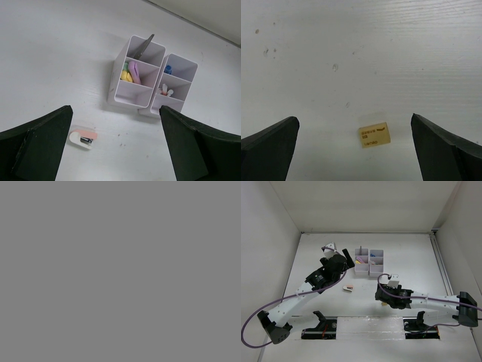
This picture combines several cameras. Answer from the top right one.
**What's the camera depth reading for the tiny tan eraser cube seen at x=374, y=135? I need it in millimeters.**
222mm.

**Relative to the gripper, how far over to the left or right is the tiny tan eraser cube seen at x=374, y=135? I need it in millimeters.**
Right by 20mm.

